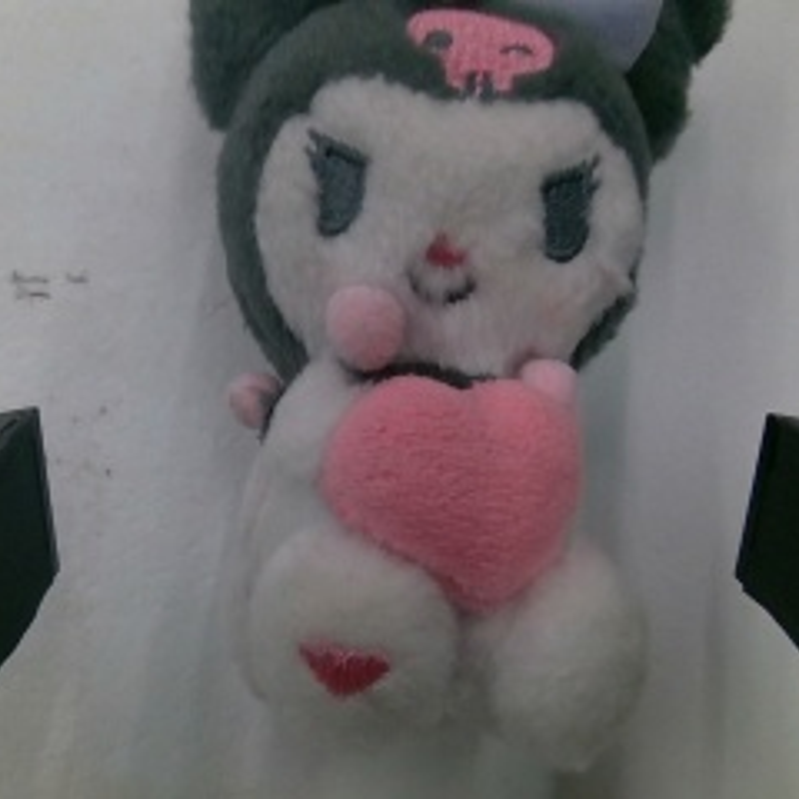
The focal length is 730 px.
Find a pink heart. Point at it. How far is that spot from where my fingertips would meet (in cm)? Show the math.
Where the fingertips would meet: at (384, 447), depth ~ 11.4 cm
Pink heart: at (454, 464), depth ~ 7.6 cm
Ahead = object depth - fingertip depth = 7.6 - 11.4 = -3.8 cm
Right of the fingertips ~ 0.4 cm
Down from the fingertips ~ -0.1 cm
Straight-line distance = sqrt(ahead**2 + right**2 + down**2) = sqrt((-3.8)**2 + 0.4**2 + (-0.1)**2) = 3.8 cm
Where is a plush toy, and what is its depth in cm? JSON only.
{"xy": [447, 128], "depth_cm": 8.4}
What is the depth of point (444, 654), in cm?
7.5
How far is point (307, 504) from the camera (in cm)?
8.1
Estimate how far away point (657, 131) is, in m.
0.113
